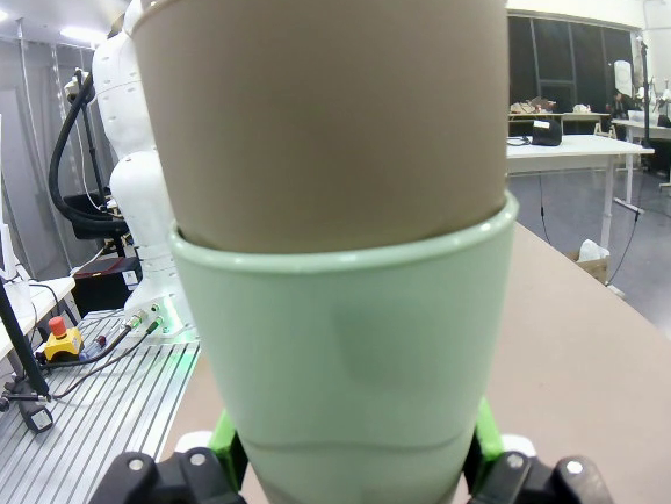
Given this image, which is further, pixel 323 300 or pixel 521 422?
pixel 521 422

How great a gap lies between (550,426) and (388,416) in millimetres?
342

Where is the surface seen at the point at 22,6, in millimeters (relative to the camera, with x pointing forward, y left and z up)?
(2530, 2841, 2294)

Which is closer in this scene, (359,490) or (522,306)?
(359,490)

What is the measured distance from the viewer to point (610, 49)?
5640 mm

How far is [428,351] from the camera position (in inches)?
2.73

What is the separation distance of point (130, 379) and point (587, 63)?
7.85 m

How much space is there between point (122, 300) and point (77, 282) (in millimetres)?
314

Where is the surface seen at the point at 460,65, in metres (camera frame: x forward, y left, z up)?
(0.055, -0.018, 0.027)

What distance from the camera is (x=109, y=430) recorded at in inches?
22.97

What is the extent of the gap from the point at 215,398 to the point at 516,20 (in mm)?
7172

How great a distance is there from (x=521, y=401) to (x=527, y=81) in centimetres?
695.4

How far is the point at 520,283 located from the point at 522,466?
1.847 ft

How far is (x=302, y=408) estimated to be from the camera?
74 millimetres

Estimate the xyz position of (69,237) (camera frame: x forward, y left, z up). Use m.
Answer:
(4.000, 2.984, 0.186)

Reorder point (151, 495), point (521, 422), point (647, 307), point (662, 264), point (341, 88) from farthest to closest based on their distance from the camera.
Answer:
point (662, 264)
point (647, 307)
point (521, 422)
point (151, 495)
point (341, 88)

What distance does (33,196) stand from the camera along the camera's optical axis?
3.51 meters

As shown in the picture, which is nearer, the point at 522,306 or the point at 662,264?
the point at 522,306

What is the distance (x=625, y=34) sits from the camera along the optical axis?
544.8cm

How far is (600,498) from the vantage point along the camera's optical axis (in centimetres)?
6.7

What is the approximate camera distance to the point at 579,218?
10.612ft

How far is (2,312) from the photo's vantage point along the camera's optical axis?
0.46m

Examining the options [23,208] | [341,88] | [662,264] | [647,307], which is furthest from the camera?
[23,208]
